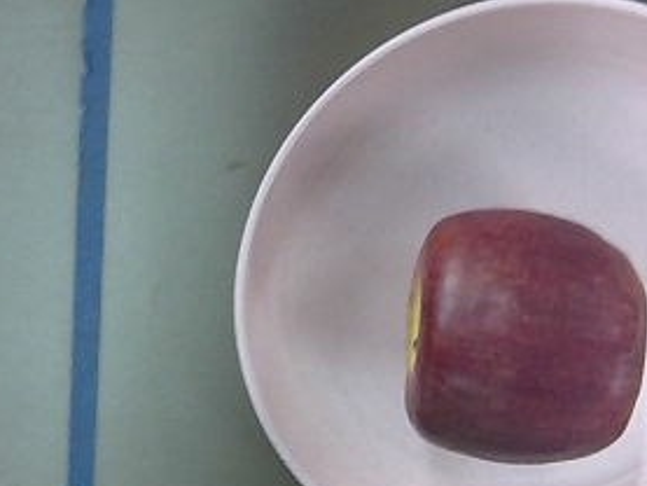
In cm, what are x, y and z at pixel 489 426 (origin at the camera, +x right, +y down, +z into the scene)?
(4.7, 5.2, 30.8)

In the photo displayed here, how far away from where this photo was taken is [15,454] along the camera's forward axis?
40.2 centimetres

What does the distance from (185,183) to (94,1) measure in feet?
0.218

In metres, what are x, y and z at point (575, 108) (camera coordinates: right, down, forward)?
(0.082, -0.044, 0.356)

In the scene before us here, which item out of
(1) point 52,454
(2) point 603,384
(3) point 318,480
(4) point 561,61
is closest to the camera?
(2) point 603,384

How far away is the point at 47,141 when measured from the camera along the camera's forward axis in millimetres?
370

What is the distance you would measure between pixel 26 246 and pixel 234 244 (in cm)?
7.2

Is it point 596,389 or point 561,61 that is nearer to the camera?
point 596,389

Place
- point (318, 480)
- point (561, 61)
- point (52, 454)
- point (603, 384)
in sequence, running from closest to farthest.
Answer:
point (603, 384) < point (561, 61) < point (318, 480) < point (52, 454)

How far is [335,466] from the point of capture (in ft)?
1.239

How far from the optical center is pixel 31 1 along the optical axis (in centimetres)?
35.7

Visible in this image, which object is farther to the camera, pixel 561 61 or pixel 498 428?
pixel 561 61

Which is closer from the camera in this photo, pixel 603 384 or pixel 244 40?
pixel 603 384

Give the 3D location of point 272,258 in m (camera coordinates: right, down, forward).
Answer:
(-0.017, 0.005, 0.362)

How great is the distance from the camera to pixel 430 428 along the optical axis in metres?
0.320

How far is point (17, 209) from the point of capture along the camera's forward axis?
1.235 ft

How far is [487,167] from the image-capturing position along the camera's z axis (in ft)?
1.194

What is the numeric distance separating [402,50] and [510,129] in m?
0.051

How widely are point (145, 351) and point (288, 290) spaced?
6.0 cm

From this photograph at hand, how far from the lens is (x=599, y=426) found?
308 mm

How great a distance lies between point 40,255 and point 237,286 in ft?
0.252

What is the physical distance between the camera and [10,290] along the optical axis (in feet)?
1.261

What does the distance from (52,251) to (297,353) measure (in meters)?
0.092
